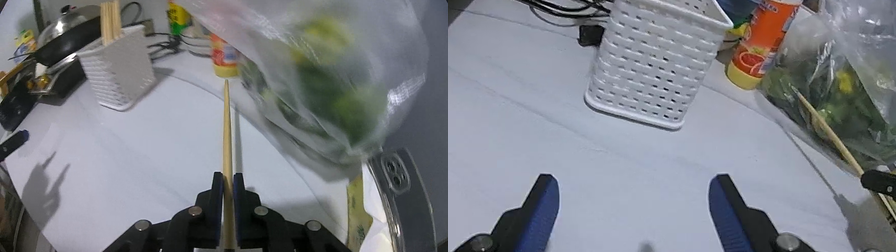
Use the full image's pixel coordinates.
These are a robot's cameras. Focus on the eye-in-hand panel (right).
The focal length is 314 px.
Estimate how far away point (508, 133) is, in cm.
23.1
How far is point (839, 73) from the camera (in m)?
0.352
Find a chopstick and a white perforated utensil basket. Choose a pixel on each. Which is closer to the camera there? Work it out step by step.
Chopstick: pixel (829, 132), depth ~ 34.2 cm
White perforated utensil basket: pixel (659, 52), depth ~ 25.1 cm
Depths: 25.1 < 34.2
Closer: white perforated utensil basket
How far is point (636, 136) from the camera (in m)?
0.278
